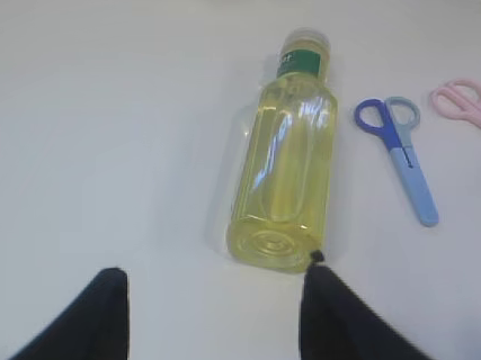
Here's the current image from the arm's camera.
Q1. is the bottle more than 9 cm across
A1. no

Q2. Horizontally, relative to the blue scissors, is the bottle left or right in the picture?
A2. left

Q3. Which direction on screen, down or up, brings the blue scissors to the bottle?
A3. down

